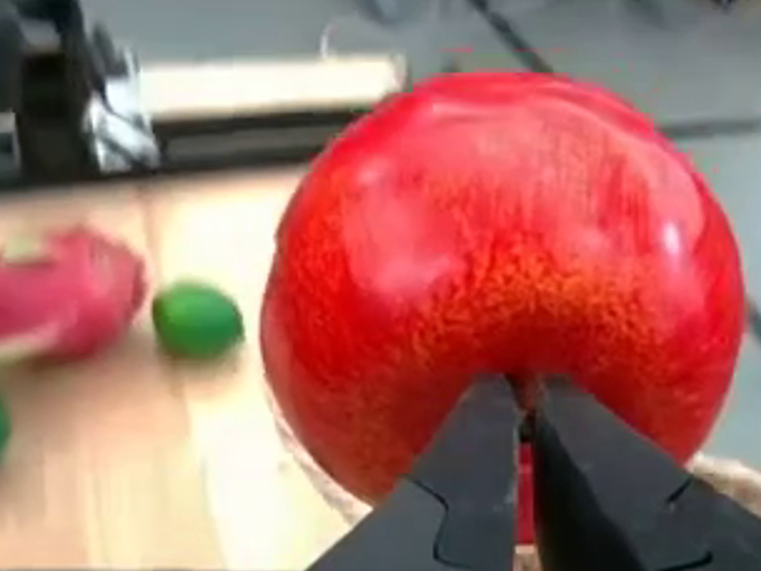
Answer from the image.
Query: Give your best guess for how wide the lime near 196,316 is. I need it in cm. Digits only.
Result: 6.0
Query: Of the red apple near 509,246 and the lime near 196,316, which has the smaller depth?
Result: red apple
